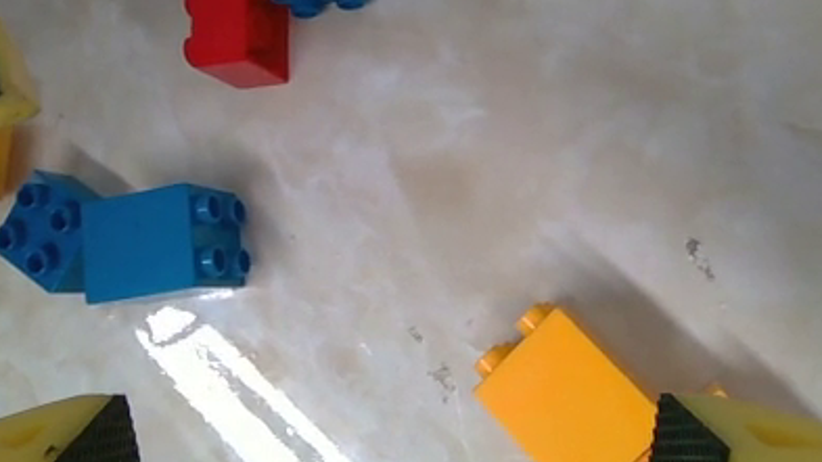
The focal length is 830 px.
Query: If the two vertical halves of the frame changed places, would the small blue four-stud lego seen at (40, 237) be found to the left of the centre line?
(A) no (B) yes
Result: A
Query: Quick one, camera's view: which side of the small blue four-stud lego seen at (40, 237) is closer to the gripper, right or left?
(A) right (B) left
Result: A
